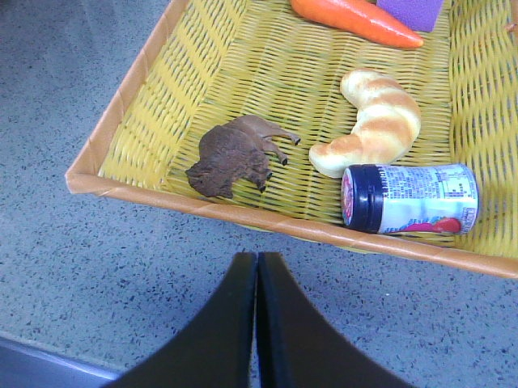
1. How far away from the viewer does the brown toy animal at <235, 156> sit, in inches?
about 11 inches
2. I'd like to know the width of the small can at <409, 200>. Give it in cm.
about 4 centimetres
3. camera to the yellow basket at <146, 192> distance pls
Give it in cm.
about 22 centimetres
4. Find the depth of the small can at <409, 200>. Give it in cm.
about 26 centimetres
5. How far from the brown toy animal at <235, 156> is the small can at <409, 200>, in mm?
about 121 millimetres
